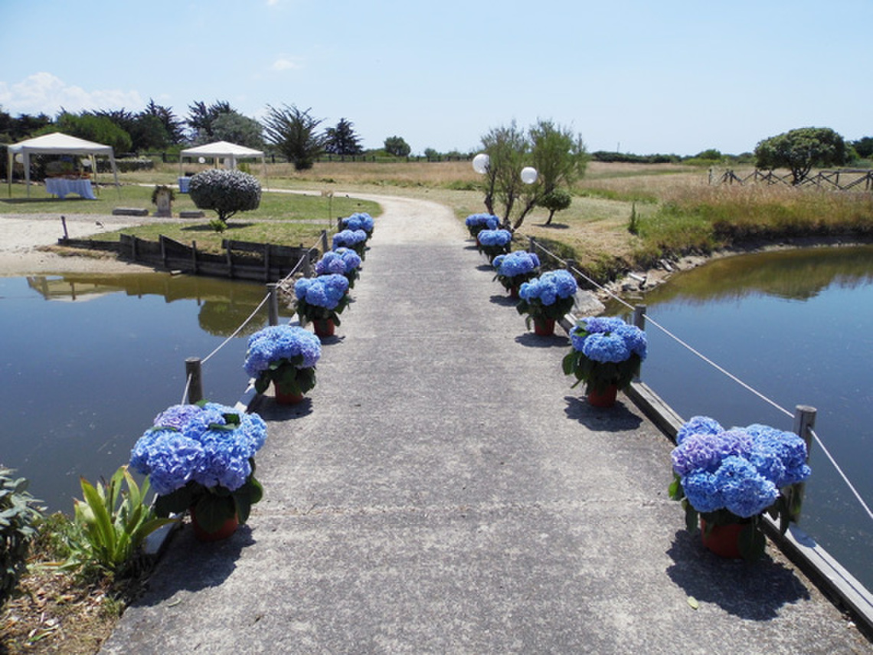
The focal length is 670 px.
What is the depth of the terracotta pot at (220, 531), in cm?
476.6
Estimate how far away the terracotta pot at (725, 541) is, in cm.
453.5
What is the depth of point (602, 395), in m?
7.20
